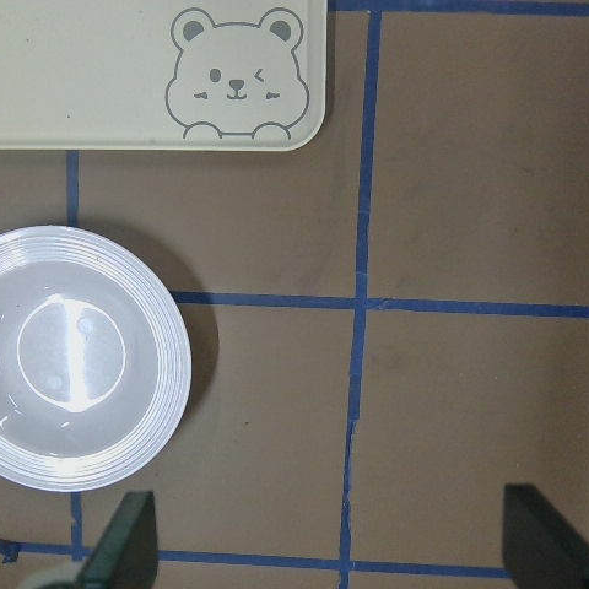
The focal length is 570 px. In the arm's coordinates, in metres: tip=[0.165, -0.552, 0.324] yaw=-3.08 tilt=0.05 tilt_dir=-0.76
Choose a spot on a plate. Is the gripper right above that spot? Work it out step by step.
Plate: at (58, 356)
Where the gripper would land: (312, 334)
Gap right in the picture ≈ -0.220 m
Gap up in the picture ≈ -0.014 m
Picture right, in the arm's axes = (cos(yaw), sin(yaw)) = (cos(-3.08), sin(-3.08)) = (-0.998, -0.062)
Picture up, in the arm's axes = (-sin(yaw), cos(yaw)) = (0.062, -0.998)
Move = gap right · picture right + gap up · picture up = -0.220 · (-0.998, -0.062) + (-0.014) · (0.062, -0.998) = (0.219, 0.028) m
New position = tip + move = (0.165, -0.552) + (0.219, 0.028) = (0.384, -0.524) m
Distance to move = √(0.219² + 0.028²) = 0.221 m
Lined up (within 0.02 m)? 0.221 ≥ 0.02, so no
